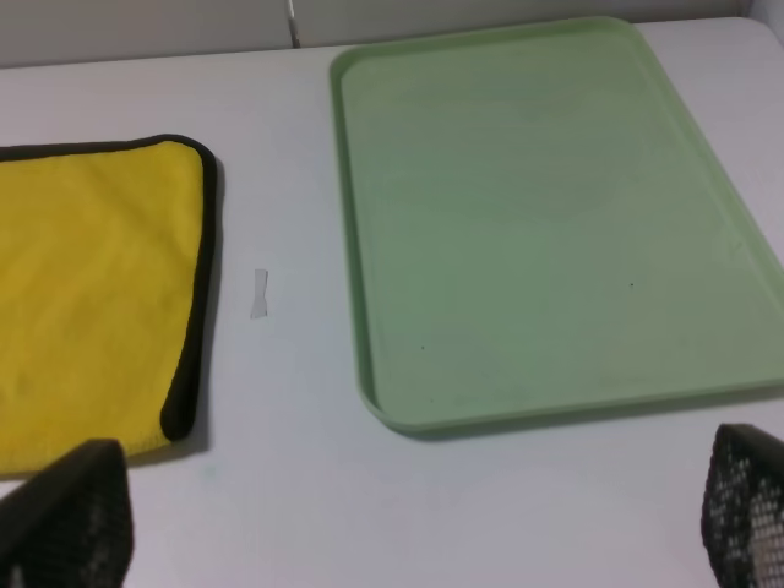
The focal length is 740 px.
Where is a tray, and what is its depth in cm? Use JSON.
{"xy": [539, 221], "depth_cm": 52.5}
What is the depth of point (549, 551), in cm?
37.8
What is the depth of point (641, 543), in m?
0.380
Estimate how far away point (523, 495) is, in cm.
39.7
